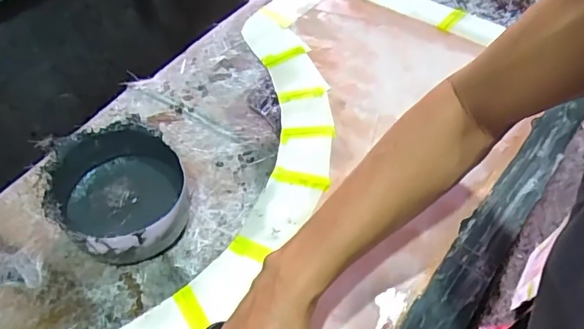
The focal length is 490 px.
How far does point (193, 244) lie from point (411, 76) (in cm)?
37.3

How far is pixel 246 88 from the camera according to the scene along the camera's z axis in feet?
2.80

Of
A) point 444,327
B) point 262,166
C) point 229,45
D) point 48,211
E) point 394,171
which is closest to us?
point 394,171

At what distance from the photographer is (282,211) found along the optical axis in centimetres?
51.0

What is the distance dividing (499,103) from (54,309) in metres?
0.59

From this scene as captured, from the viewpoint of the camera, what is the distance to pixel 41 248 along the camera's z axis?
2.245 feet

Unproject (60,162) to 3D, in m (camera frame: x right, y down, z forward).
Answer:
(-0.303, -0.003, 0.644)

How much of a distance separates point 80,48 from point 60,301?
0.88 m

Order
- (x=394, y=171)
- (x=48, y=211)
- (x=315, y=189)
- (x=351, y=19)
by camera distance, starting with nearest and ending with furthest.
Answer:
1. (x=394, y=171)
2. (x=315, y=189)
3. (x=48, y=211)
4. (x=351, y=19)

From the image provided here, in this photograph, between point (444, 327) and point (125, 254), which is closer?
point (444, 327)

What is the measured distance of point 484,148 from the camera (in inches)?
16.16

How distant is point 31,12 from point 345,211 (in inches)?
44.46

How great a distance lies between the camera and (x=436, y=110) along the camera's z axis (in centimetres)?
40.2

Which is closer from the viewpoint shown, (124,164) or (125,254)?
(125,254)

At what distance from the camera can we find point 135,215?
26.65 inches

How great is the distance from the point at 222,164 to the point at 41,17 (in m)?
0.77

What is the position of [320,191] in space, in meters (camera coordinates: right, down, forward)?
(0.030, 0.029, 0.522)

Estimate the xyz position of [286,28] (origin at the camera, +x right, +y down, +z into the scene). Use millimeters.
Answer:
(-8, -191, 693)

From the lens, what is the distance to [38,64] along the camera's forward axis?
4.134ft

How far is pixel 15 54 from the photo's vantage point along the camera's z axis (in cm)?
121.7

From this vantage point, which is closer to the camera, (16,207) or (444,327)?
(444,327)

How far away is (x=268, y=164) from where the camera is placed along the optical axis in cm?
77.1

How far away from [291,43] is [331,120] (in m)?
0.16
